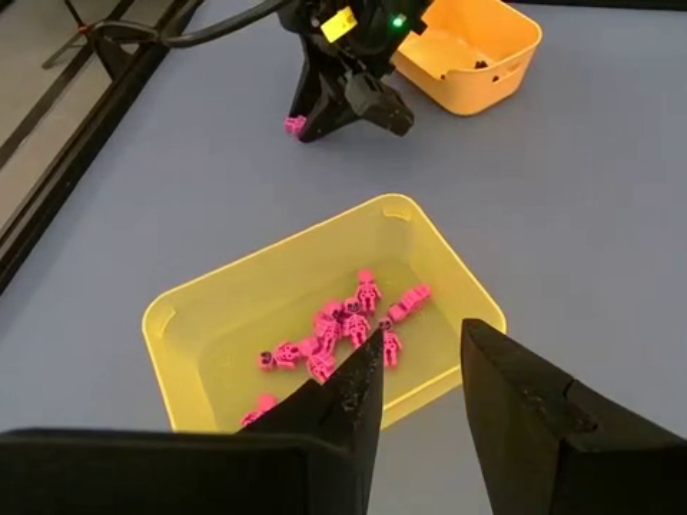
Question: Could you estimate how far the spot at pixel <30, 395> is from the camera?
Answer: The depth is 33cm.

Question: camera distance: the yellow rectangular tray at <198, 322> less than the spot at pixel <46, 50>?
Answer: yes

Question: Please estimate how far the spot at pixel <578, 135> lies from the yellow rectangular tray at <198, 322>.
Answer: Somewhere around 37cm.

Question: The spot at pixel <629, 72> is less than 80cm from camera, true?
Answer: yes

